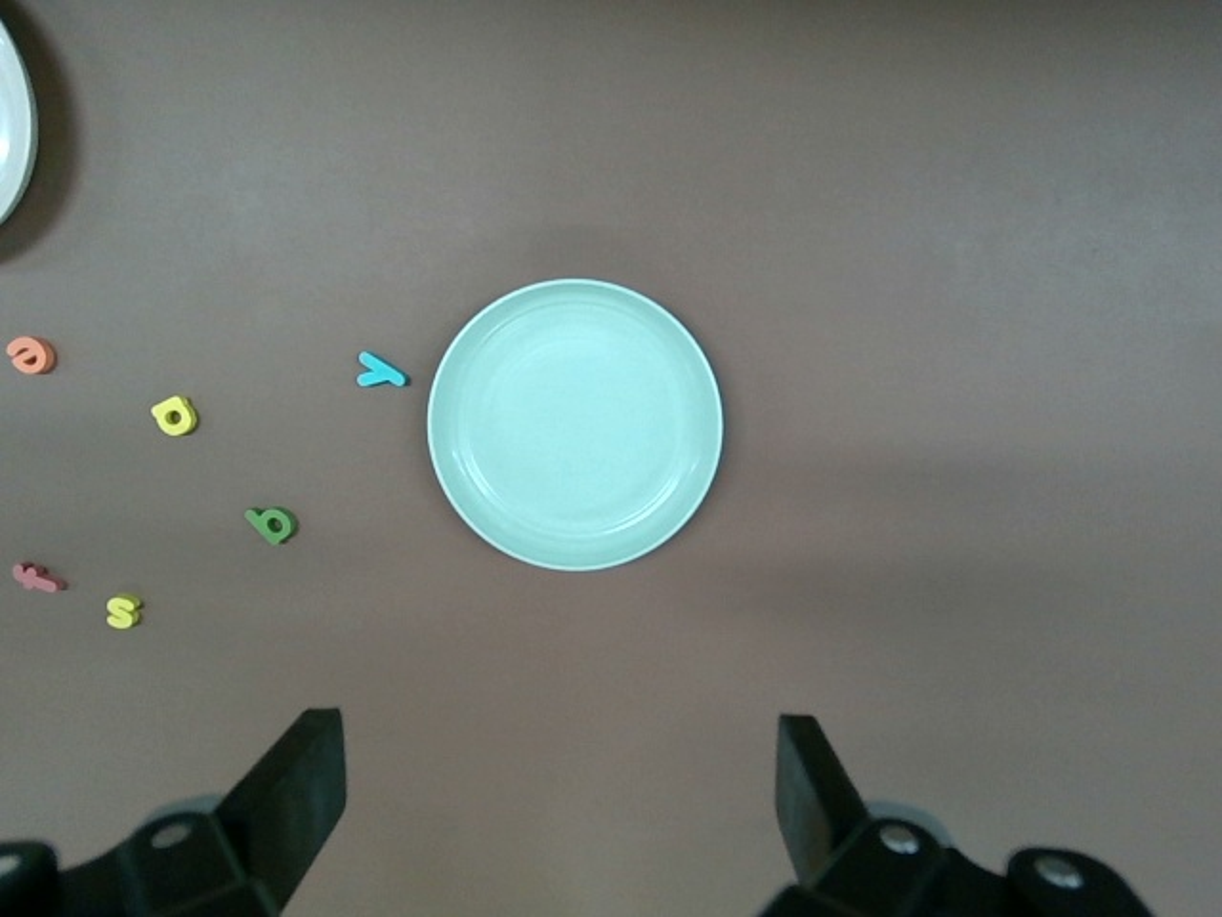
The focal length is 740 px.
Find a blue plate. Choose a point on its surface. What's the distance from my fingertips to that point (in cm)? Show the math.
Where the fingertips would meet: pixel (567, 730), depth ≈ 16.4 cm
Blue plate: pixel (575, 405), depth ≈ 51.4 cm
Forward = object depth - fingertip depth = 51.4 - 16.4 = 35.0 cm
Right of the fingertips ≈ -1.7 cm
Down from the fingertips ≈ -9.8 cm
Total distance = √(forward² + right² + down²) = √(35.0² + (-1.7)² + (-9.8)²) = 36.4 cm
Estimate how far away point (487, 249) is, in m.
0.50
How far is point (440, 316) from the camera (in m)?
0.51
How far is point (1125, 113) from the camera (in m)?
0.48
